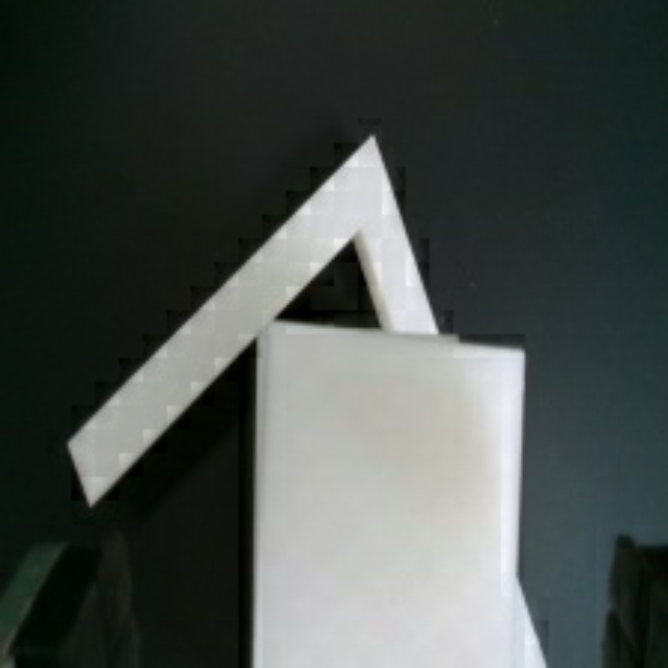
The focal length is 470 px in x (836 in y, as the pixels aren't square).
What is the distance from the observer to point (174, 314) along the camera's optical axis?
25.8 centimetres

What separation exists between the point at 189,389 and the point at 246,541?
0.063 m

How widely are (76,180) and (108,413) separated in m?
0.079

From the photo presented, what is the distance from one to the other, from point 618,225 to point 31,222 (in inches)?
13.21

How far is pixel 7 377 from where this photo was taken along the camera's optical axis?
249 millimetres

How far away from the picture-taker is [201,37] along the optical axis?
10.24 inches

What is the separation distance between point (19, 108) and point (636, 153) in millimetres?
354

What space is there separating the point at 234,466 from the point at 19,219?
0.135 m

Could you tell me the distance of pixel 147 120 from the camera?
257mm

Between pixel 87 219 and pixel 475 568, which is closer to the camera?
pixel 475 568

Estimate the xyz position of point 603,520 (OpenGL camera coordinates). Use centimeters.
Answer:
(16.1, -6.6, -28.8)

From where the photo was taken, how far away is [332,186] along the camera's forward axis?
0.241 meters

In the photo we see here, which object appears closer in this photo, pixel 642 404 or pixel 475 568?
pixel 475 568

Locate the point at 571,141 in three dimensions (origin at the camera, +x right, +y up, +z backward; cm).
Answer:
(14.0, 6.3, -28.5)

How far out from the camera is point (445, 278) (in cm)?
27.6

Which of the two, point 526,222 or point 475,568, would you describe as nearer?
point 475,568

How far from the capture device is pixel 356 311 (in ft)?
0.881

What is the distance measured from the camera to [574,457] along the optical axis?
0.937ft

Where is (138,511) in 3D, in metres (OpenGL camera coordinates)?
(-0.109, -0.056, -0.257)

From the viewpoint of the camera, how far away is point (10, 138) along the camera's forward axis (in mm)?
249
